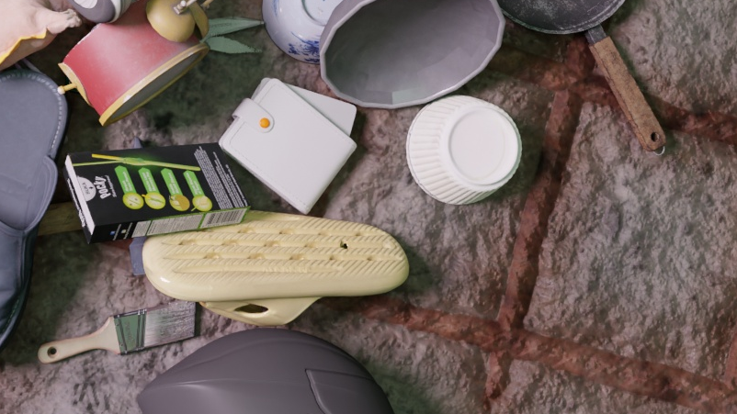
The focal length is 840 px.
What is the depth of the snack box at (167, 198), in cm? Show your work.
Opposite edges: (72, 200), (235, 177)
True size across the view ≈ 14.7 cm
Size in pixels = sqrt((235 - 72)^2 + (200 - 177)^2) = 165 px
Distance = focal length * true size / size in pixels = 840 * 14.7 / 165 = 74.8 cm
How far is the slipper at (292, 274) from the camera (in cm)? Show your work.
Opposite edges: (142, 266), (408, 266)
True size across the view ≈ 25.1 cm
Size in pixels = 408 - 142 = 266 px
Distance = focal length * true size / size in pixels = 840 * 25.1 / 266 = 79.3 cm
